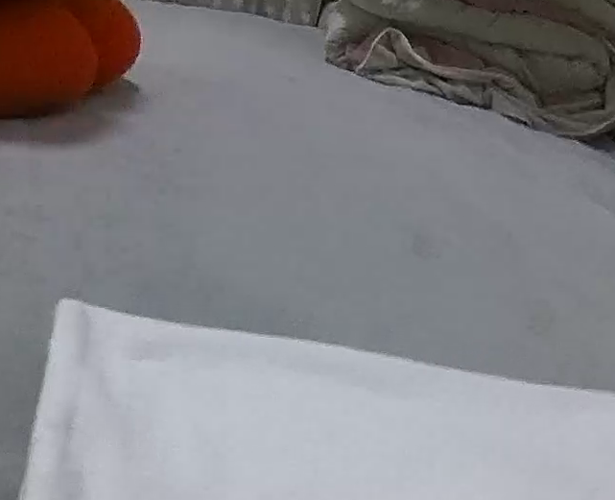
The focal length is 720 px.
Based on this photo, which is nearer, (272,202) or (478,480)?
(478,480)

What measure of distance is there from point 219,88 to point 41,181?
1.118 feet

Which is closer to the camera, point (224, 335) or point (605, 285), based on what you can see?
point (224, 335)

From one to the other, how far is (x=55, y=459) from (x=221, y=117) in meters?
0.460

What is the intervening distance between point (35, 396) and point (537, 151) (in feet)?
2.456

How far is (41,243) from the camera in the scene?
1.070ft

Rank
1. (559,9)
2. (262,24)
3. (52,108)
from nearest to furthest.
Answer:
(52,108) → (559,9) → (262,24)

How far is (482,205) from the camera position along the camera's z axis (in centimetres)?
55.7

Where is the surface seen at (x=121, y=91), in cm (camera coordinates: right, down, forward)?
(-15.9, -14.5, 61.6)

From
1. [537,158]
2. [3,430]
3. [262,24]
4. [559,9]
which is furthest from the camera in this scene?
[262,24]

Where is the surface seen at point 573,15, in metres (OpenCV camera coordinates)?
(0.403, -0.379, 1.023)

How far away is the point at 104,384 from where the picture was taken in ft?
0.671

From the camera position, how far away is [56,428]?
180 mm

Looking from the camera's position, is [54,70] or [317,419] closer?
[317,419]

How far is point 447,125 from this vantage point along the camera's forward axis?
833 millimetres

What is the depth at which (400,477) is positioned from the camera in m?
0.200

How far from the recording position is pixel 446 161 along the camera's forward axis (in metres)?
0.659

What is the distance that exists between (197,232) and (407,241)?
13.5 centimetres

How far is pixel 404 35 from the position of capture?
1023 millimetres

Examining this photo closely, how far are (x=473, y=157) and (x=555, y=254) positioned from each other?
0.758 feet

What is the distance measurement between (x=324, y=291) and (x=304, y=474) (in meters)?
0.161

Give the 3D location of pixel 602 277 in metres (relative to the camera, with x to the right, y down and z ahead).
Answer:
(0.210, 0.011, 0.491)

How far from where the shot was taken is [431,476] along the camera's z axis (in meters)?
0.204
